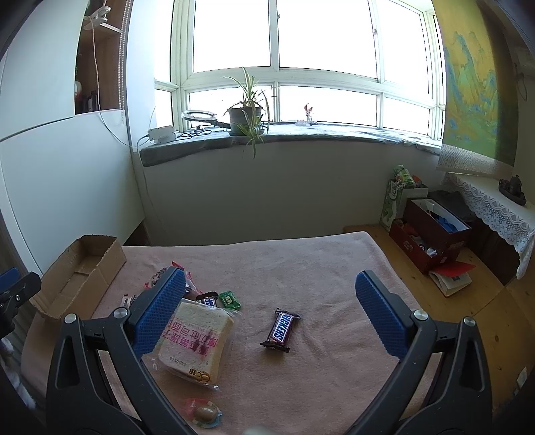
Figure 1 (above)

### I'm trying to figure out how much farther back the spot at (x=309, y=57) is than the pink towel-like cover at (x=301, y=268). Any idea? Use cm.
85.5 centimetres

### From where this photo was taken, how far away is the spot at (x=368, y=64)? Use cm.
124.9 centimetres

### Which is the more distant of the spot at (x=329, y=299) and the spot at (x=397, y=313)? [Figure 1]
The spot at (x=329, y=299)

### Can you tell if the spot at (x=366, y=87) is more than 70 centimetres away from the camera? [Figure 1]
Yes

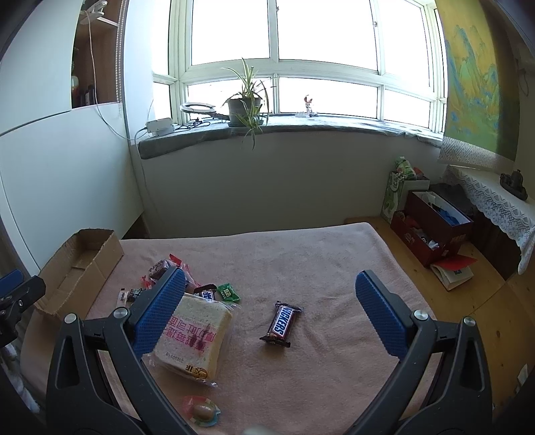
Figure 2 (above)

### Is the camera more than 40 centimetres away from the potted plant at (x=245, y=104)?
Yes

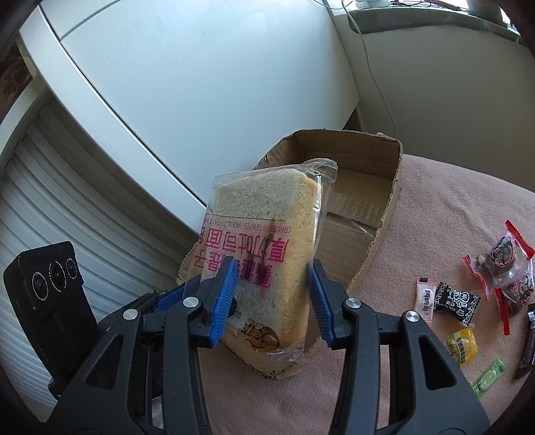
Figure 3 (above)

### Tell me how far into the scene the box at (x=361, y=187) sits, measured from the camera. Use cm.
24.2 centimetres

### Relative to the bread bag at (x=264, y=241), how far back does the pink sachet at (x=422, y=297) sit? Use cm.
2.5 centimetres

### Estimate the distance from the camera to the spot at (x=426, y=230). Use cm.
17.1 centimetres

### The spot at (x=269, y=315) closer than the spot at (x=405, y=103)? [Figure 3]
Yes

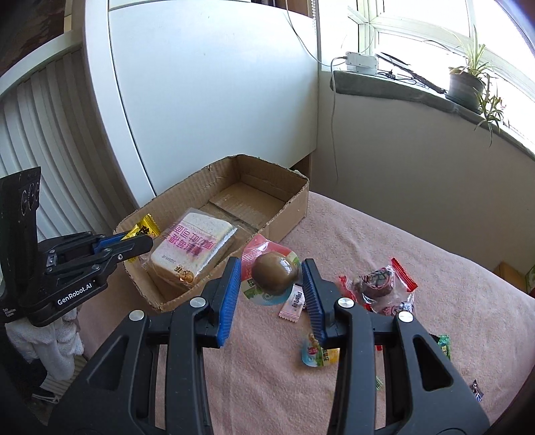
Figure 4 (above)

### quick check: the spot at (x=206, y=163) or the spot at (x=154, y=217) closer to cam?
The spot at (x=154, y=217)

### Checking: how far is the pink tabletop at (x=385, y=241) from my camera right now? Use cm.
26.6 centimetres

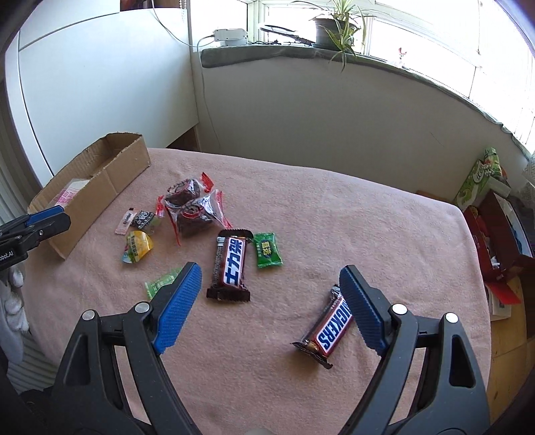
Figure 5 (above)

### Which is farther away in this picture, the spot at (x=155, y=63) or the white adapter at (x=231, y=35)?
The white adapter at (x=231, y=35)

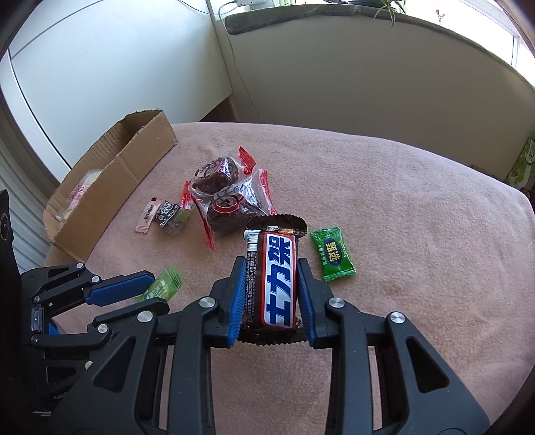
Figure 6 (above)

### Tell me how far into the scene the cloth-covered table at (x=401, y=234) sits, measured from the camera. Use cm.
14.9 centimetres

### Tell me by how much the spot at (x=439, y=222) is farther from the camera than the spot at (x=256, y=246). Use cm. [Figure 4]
41.5 centimetres

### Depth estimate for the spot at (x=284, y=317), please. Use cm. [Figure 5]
16.7 centimetres

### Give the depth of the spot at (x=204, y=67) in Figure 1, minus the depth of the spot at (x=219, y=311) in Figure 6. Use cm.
113.0 centimetres

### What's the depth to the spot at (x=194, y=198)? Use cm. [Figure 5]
24.5 centimetres

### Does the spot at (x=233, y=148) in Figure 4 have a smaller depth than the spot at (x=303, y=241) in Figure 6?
No

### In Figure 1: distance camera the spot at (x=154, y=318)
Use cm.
7.3 centimetres

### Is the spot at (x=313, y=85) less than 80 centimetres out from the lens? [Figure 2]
No

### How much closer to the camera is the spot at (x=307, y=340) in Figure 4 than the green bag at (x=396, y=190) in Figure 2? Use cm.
64.4 centimetres

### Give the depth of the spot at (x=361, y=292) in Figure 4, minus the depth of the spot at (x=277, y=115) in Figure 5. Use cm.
-46.7 centimetres

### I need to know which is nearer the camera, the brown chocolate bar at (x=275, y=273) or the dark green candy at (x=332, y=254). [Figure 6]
The brown chocolate bar

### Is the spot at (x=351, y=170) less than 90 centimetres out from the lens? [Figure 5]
Yes

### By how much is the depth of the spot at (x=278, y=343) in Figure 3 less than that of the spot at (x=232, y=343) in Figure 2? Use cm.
13.8 centimetres

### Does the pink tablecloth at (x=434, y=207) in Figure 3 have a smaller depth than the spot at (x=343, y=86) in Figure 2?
Yes

